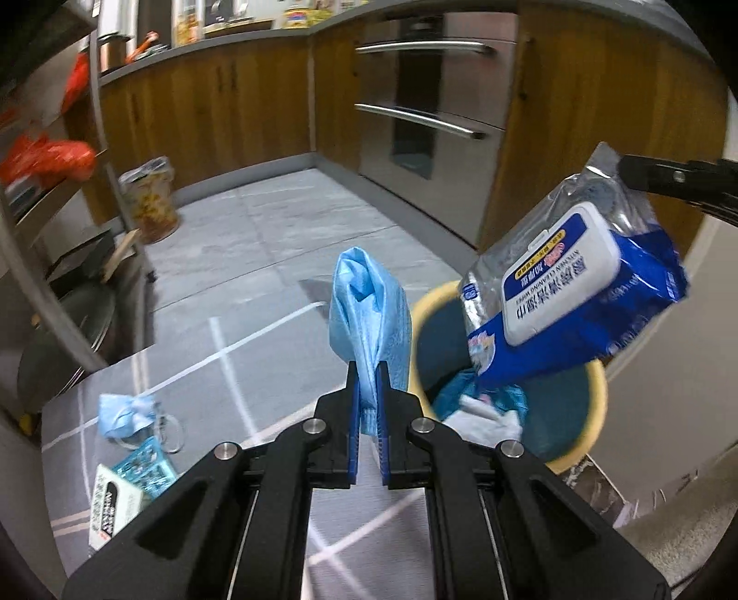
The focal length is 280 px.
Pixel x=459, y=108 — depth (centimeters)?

Around 52.9 centimeters

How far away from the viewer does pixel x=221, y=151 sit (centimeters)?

Around 107.3 centimeters

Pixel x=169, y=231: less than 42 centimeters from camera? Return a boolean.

False

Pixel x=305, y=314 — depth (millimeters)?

Around 348 millimeters

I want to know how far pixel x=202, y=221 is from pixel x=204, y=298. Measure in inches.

Around 20.4 inches

